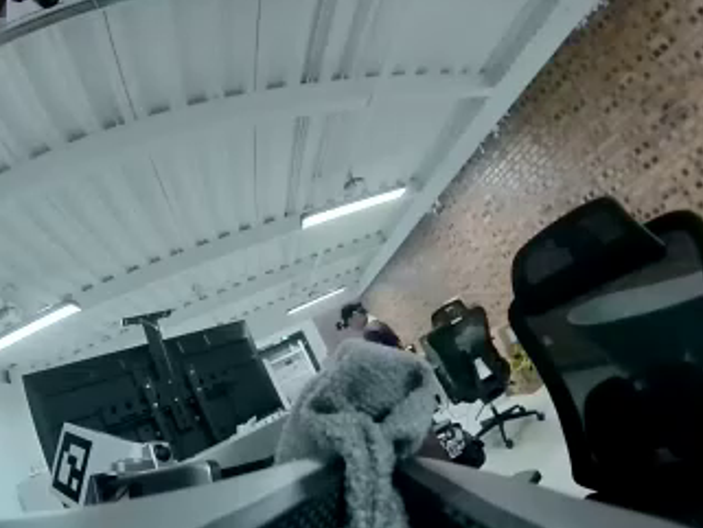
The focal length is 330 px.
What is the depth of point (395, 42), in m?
1.965
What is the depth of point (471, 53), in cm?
237.2
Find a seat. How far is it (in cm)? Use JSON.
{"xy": [458, 347], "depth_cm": 250.9}
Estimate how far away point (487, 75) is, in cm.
264.9
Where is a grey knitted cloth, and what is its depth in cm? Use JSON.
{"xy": [366, 415], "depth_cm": 11.0}
